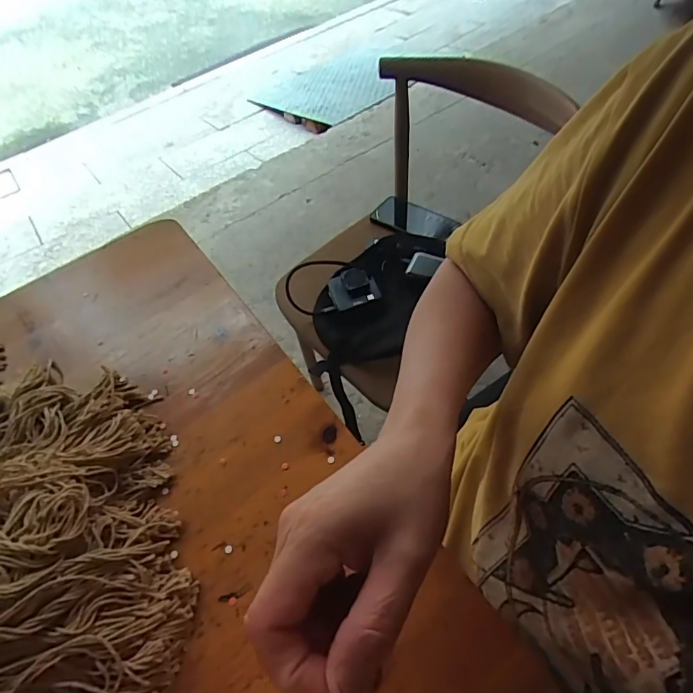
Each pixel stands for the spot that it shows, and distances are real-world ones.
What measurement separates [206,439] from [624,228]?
31.9 cm

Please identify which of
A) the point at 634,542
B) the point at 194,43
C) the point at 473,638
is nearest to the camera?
the point at 634,542

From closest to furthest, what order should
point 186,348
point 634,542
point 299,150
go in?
point 634,542 < point 186,348 < point 299,150

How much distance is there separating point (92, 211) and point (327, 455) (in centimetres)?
175.2

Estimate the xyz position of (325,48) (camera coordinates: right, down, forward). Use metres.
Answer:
(-0.101, -1.458, 2.300)

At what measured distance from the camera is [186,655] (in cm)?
30.1

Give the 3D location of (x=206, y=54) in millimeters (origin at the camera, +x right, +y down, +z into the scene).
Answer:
(-737, -1535, 2469)

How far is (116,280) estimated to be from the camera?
481 millimetres

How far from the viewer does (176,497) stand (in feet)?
1.162

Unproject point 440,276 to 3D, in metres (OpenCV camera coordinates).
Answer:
(0.077, -0.057, 0.382)

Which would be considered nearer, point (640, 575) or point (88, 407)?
point (640, 575)

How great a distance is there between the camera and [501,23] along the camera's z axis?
2.055 metres

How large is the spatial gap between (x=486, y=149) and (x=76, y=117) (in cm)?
193.4

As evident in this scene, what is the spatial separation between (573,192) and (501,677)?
0.934 ft

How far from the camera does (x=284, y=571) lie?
0.608 feet

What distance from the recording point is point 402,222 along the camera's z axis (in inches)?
39.50

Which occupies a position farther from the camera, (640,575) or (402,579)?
(640,575)

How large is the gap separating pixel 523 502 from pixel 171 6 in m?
2.854

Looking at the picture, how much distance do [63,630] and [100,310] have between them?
0.281 m

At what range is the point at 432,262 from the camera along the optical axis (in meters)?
0.787

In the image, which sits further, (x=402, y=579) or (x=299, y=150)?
(x=299, y=150)

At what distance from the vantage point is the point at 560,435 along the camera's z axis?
0.259m

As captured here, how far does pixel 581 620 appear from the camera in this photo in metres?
0.270
